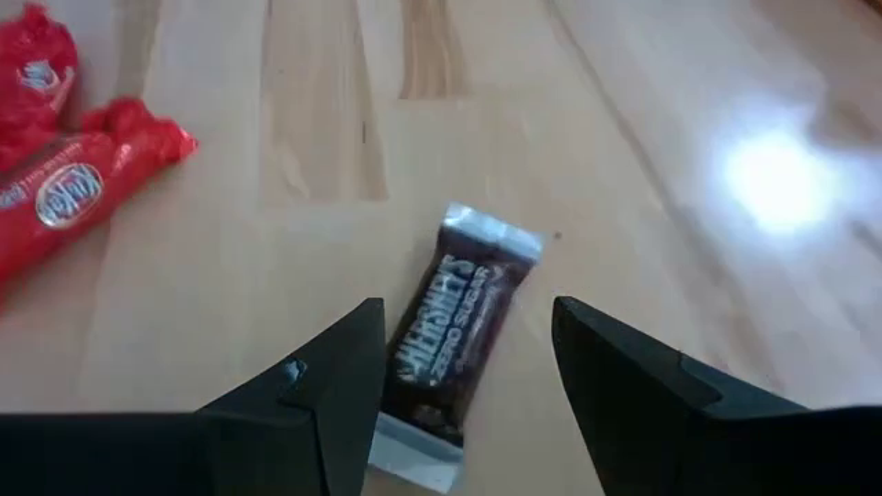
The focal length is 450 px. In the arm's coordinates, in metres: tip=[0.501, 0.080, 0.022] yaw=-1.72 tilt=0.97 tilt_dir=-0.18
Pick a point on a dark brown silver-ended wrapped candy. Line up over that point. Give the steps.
Dark brown silver-ended wrapped candy: pixel (452, 331)
Spot straight below the gripper: (478, 340)
Error right in the image ≈ -0.007 m
Error up in the image ≈ 0.002 m
Image right, in the arm's axes = (cos(yaw), sin(yaw)) = (cos(-1.72), sin(-1.72)) = (-0.149, -0.989)
Image up, in the arm's axes = (-sin(yaw), cos(yaw)) = (0.989, -0.149)
Move = error right × image right + error up × image up = -0.007 × (-0.149, -0.989) + 0.002 × (0.989, -0.149) = (0.003, 0.007) m
New position = tip + move = (0.501, 0.080) + (0.003, 0.007) = (0.504, 0.087) m
Length of the move = √(0.003² + 0.007²) = 0.008 m
Lined up before moving (within 0.02 m)? 0.008 < 0.02, so yes
